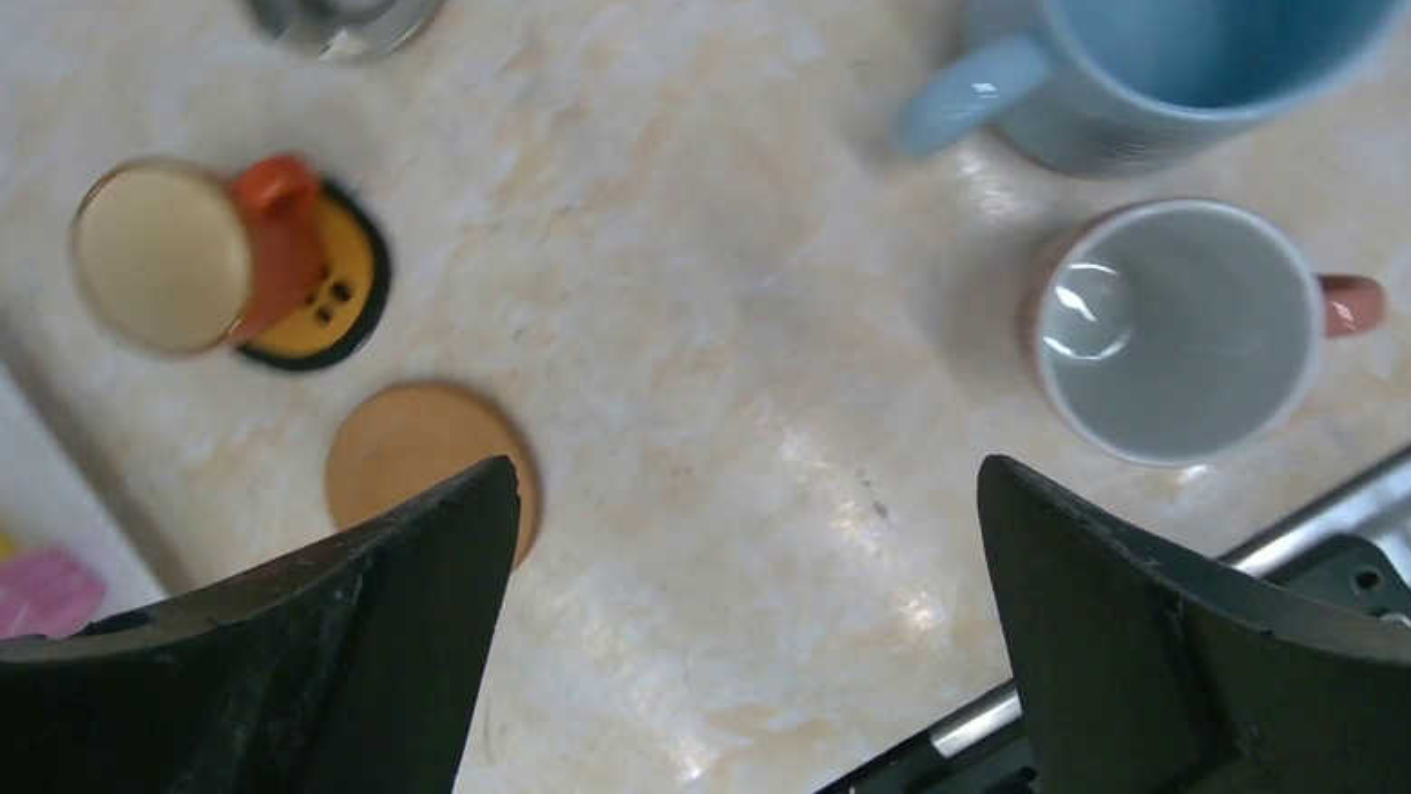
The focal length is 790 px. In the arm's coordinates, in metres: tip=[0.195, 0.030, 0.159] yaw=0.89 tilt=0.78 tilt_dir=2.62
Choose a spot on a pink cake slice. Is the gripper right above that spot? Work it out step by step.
Pink cake slice: at (49, 586)
Going straight down, the gripper lands at: (813, 382)
Error right in the picture ≈ -0.313 m
Error up in the picture ≈ -0.090 m
Picture right, in the arm's axes = (cos(yaw), sin(yaw)) = (cos(0.89), sin(0.89)) = (0.629, 0.777)
Picture up, in the arm's axes = (-sin(yaw), cos(yaw)) = (-0.777, 0.629)
Move = error right × picture right + error up × picture up = -0.313 × (0.629, 0.777) + (-0.090) × (-0.777, 0.629) = (-0.127, -0.300) m
Goal = tip + move = (0.195, 0.030) + (-0.127, -0.300) = (0.068, -0.270) m
Length of the move = √((-0.127)² + (-0.300)²) = 0.326 m
Lined up (within 0.02 m)? 0.326 ≥ 0.02, so no
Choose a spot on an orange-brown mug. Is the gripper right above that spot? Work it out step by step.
Orange-brown mug: at (194, 242)
Going straight down, the gripper lands at: (813, 382)
Error right in the picture ≈ -0.196 m
Error up in the picture ≈ 0.048 m
Picture right, in the arm's axes = (cos(yaw), sin(yaw)) = (cos(0.89), sin(0.89)) = (0.629, 0.777)
Picture up, in the arm's axes = (-sin(yaw), cos(yaw)) = (-0.777, 0.629)
Move = error right × picture right + error up × picture up = -0.196 × (0.629, 0.777) + 0.048 × (-0.777, 0.629) = (-0.161, -0.122) m
Goal = tip + move = (0.195, 0.030) + (-0.161, -0.122) = (0.034, -0.092) m
Length of the move = √((-0.161)² + (-0.122)²) = 0.202 m
Lined up (within 0.02 m)? 0.202 ≥ 0.02, so no
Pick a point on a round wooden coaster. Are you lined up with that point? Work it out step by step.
Round wooden coaster: at (424, 430)
Going straight down, the gripper lands at: (813, 382)
Error right in the picture ≈ -0.153 m
Error up in the picture ≈ -0.022 m
Picture right, in the arm's axes = (cos(yaw), sin(yaw)) = (cos(0.89), sin(0.89)) = (0.629, 0.777)
Picture up, in the arm's axes = (-sin(yaw), cos(yaw)) = (-0.777, 0.629)
Move = error right × picture right + error up × picture up = -0.153 × (0.629, 0.777) + (-0.022) × (-0.777, 0.629) = (-0.079, -0.133) m
Goal = tip + move = (0.195, 0.030) + (-0.079, -0.133) = (0.116, -0.103) m
Length of the move = √((-0.079)² + (-0.133)²) = 0.155 m
Lined up (within 0.02 m)? 0.155 ≥ 0.02, so no
